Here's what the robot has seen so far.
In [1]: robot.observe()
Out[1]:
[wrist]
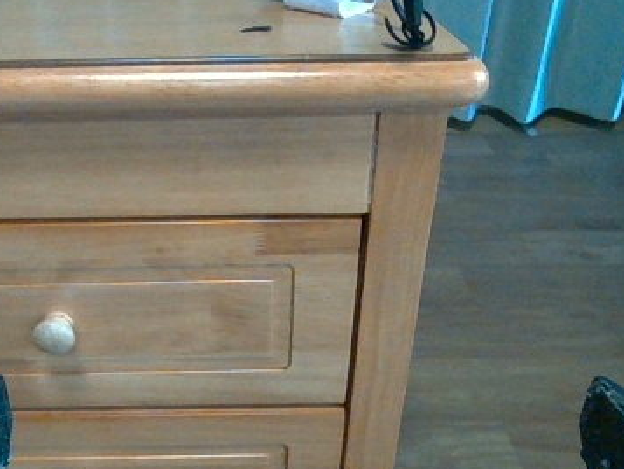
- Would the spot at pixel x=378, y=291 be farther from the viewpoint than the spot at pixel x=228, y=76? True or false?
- true
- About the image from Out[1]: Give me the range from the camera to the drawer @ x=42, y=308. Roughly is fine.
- 417 millimeters
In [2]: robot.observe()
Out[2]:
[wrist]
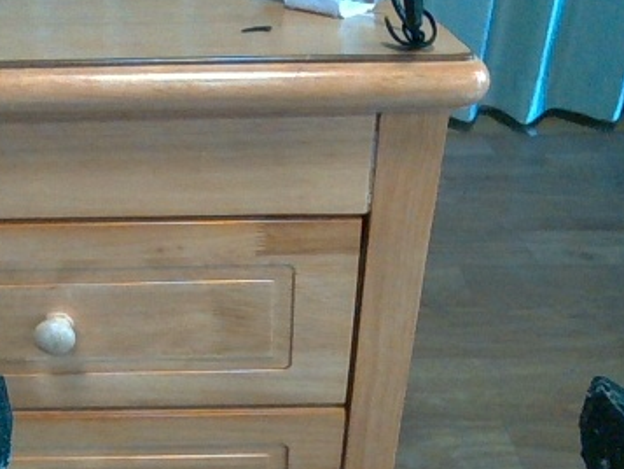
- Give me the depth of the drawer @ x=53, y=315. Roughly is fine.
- 418 millimeters
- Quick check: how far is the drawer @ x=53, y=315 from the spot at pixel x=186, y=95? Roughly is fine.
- 171 millimeters
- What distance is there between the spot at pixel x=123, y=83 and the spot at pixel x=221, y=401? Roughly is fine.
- 233 millimeters
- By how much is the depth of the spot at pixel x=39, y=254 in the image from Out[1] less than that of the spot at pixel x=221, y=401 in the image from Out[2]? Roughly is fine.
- 74 millimeters
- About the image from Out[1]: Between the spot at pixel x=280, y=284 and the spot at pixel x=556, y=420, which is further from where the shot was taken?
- the spot at pixel x=556, y=420
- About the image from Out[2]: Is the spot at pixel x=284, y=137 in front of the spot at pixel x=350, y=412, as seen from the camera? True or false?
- true
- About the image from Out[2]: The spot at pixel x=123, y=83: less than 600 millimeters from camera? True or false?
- true
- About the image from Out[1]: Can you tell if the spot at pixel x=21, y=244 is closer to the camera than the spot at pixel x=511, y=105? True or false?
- true
